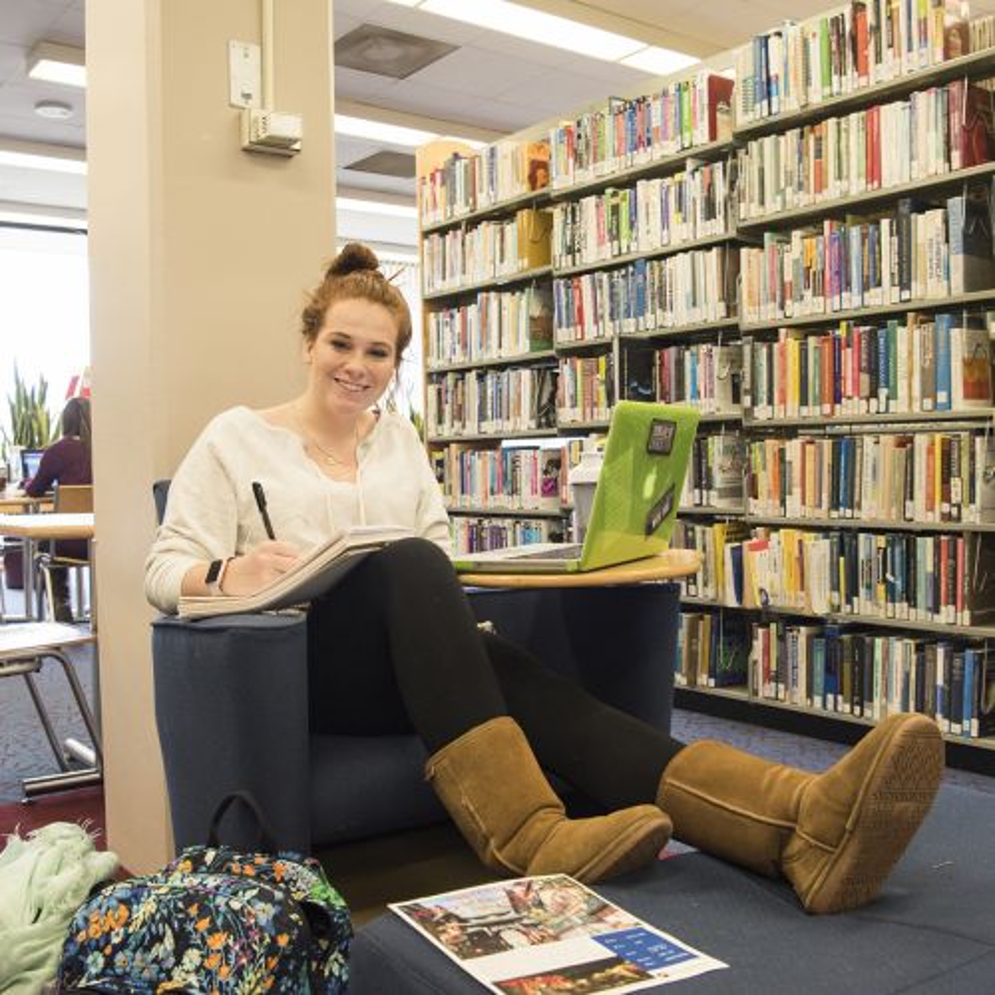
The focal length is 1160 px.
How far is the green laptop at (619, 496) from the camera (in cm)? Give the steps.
Opposite edges: (513, 573), (692, 407)
Actual span ≈ 36.2 cm
Apparent span = √((692 - 513)² + (573 - 407)²) = 244 px
Depth = focal length · actual span / apparent span = 1160 · 36.2 / 244 = 172.1 cm
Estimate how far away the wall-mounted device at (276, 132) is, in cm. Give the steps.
Opposite edges: (241, 131), (303, 131)
Actual span ≈ 11.7 cm
Apparent span = 303 - 241 = 62 px
Depth = focal length · actual span / apparent span = 1160 · 11.7 / 62 = 218.9 cm
